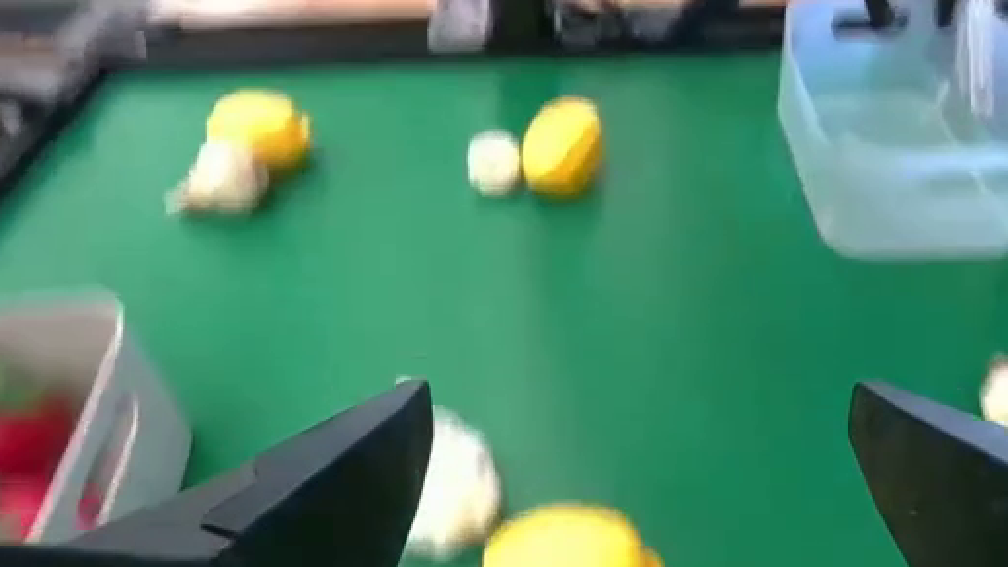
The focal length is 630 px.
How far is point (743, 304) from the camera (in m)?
0.370
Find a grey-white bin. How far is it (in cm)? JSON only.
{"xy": [65, 334], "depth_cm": 27.3}
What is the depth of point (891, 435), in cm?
9.7
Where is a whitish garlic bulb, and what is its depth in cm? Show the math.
Pixel: (225, 184)
Edge pixels: (217, 141), (217, 211)
Size in the image = 211 - 141 = 70 px
Real size ≈ 4.6 cm
Distance from the camera = focal length × real size / size in the image = 630 × 4.6 / 70 = 41.4 cm
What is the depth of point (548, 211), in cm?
42.8
